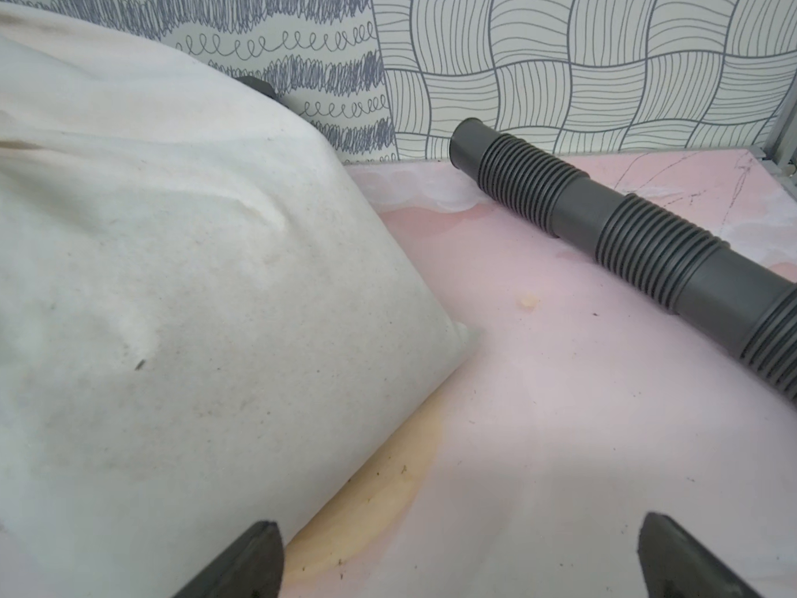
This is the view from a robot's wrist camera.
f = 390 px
What movement along the gripper's own three axes takes its tips to the corrugated hose near <645, 239> in inches?
4.3 inches to the right, then 1.0 inches up, then 6.5 inches forward.
